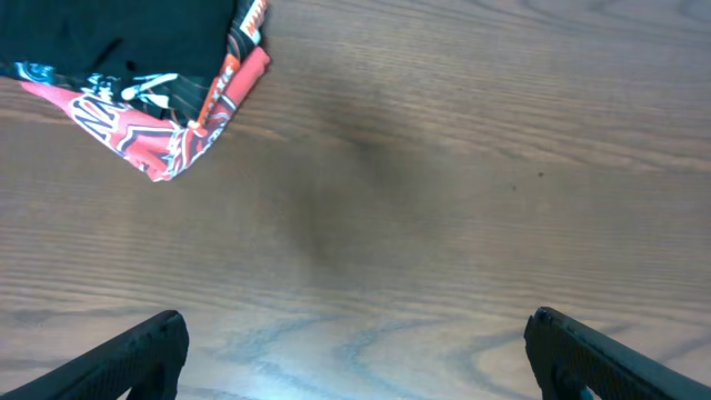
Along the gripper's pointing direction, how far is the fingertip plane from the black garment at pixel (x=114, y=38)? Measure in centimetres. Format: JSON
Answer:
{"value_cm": 26.4}
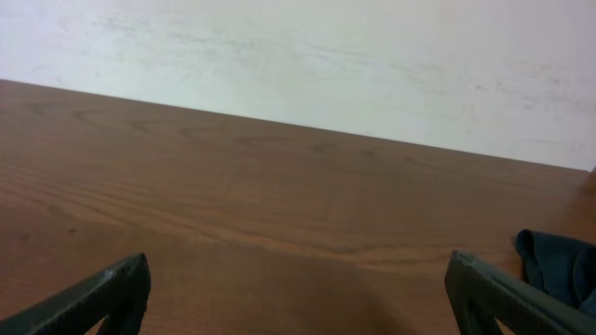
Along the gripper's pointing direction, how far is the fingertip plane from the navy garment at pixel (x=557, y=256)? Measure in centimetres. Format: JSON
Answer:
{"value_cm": 19.4}
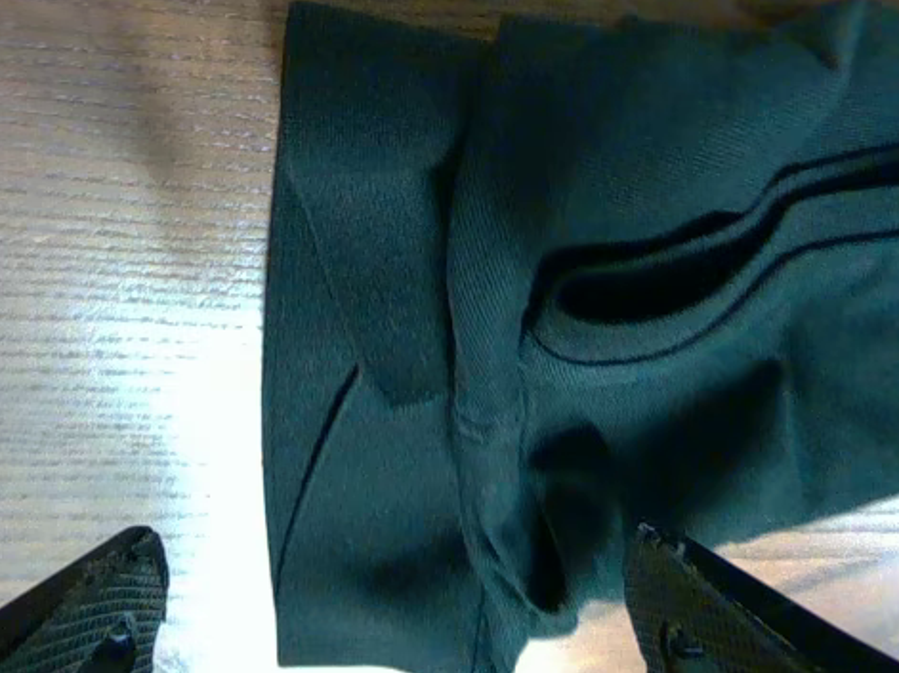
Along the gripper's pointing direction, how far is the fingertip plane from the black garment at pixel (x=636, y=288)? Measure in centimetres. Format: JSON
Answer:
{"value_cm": 7.9}
